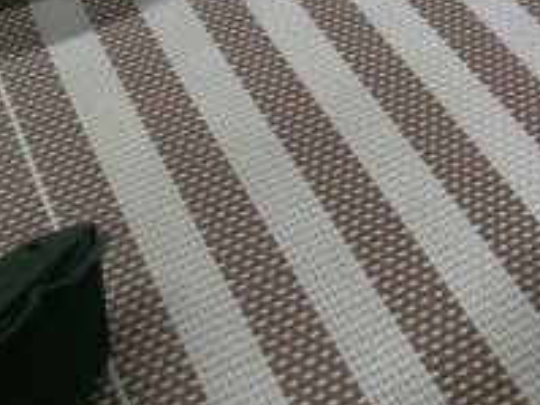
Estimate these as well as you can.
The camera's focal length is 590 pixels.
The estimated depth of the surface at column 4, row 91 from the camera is 13.0 cm.
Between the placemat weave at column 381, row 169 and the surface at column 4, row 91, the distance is 8.2 cm.
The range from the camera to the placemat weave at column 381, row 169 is 11.5 cm.
